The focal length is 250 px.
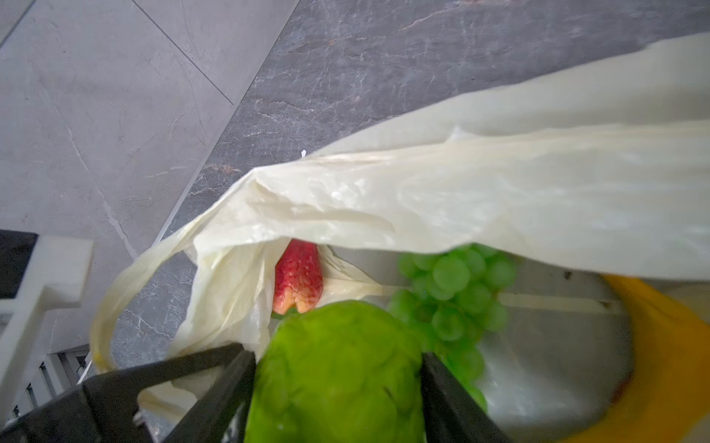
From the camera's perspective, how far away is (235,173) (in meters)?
0.324

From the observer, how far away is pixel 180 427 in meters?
0.061

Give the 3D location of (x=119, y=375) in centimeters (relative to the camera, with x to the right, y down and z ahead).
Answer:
(-10.2, 6.7, 11.5)

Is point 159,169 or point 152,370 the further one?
point 159,169

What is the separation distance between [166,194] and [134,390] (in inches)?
14.31

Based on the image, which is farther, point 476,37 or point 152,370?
point 476,37

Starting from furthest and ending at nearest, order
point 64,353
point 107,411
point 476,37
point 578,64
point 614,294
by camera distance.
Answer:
point 64,353, point 476,37, point 578,64, point 614,294, point 107,411

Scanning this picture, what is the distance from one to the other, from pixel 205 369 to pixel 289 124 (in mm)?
258

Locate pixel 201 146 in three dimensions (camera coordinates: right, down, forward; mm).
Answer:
(-237, -121, 426)

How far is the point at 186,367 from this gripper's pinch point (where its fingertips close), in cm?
9.9

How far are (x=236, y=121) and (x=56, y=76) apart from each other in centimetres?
18.3

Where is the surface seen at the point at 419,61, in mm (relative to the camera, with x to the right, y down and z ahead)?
(86, -162, 268)

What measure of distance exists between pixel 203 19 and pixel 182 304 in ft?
1.241

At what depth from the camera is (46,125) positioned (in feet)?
0.915

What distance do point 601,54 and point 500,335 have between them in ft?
0.751

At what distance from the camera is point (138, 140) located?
0.353 metres

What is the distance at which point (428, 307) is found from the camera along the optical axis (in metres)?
0.164

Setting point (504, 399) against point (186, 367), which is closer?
point (186, 367)

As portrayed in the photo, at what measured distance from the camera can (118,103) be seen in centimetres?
32.2

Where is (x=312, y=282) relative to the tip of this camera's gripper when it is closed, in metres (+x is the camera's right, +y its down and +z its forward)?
(-0.021, -0.006, 0.103)

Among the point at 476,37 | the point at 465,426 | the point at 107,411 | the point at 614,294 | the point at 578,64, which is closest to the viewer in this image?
the point at 465,426

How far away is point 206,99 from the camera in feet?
1.330

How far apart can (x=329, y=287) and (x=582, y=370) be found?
17.8 centimetres

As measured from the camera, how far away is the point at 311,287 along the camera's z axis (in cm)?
19.6

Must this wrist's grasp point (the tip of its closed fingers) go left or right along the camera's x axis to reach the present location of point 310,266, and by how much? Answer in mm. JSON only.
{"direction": "left", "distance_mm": 23}

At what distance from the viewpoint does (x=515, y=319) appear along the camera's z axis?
0.173 m

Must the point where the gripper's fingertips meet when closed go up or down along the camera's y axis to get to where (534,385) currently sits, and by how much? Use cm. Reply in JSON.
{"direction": "down", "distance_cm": 4.9}
